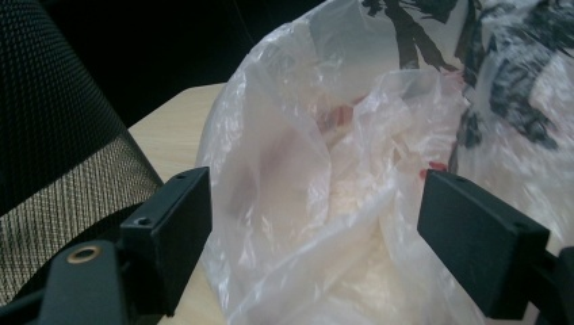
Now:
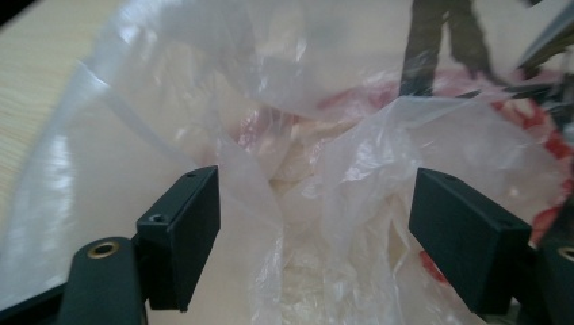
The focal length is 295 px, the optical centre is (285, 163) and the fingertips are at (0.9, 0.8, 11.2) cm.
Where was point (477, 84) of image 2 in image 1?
[441, 73]
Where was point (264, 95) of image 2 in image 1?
[321, 86]
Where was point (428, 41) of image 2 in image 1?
[410, 55]
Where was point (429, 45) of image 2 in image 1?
[411, 58]
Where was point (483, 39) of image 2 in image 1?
[436, 47]
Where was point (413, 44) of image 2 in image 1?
[402, 58]
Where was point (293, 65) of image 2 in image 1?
[336, 70]
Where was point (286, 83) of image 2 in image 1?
[333, 79]
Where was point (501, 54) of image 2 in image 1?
[446, 53]
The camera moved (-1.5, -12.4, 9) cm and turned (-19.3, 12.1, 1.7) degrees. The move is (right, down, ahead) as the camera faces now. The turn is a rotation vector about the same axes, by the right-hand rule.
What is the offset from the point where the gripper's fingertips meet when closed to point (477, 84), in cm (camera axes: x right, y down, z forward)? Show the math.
Same point in image 1: (441, 73)
Lens distortion: small
Without the rotation = (441, 73) rotated by (19.3, -12.1, -1.7) degrees = (383, -43)
Shift in y = -43 - 84 = -127 px
Pixels from centre = -43 - 163 = -206 px
Depth = (focal length * move down - pixels from centre * move ahead) / shift = (295 * (-12.4) - (-206) * 9) / (-127) = (-3658 - (-1854)) / (-127) = -1804 / (-127) = 14.2 cm
Right of the camera = (x - centre x) * depth / focal length = (477 - 285) * 14.2 / 295 = 9.2 cm
Down from the camera = (y - centre y) * depth / focal length = (84 - 163) * 14.2 / 295 = -3.8 cm
Offset = (right, down, depth) - fingertips = (9.2, -3.8, 14.2) - (0.9, 0.8, 11.2) = (8.3, -4.6, 3.0) cm
If I closed now, would that point be between the fingertips? no
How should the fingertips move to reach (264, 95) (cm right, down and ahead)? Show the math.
Same point in image 1: (321, 86)
Lens distortion: small
Without the rotation = (321, 86) rotated by (19.3, -12.1, -1.7) degrees = (254, -36)
Shift in y = -36 - 95 = -131 px
Pixels from centre = -36 - 163 = -199 px
Depth = (focal length * move down - pixels from centre * move ahead) / shift = (295 * (-12.4) - (-199) * 9) / (-131) = (-3658 - (-1791)) / (-131) = -1867 / (-131) = 14.3 cm
Right of the camera = (x - centre x) * depth / focal length = (264 - 285) * 14.3 / 295 = -1.0 cm
Down from the camera = (y - centre y) * depth / focal length = (95 - 163) * 14.3 / 295 = -3.3 cm
Offset = (right, down, depth) - fingertips = (-1.0, -3.3, 14.3) - (0.9, 0.8, 11.2) = (-1.9, -4.1, 3.1) cm
If I closed now, would that point be between the fingertips? no
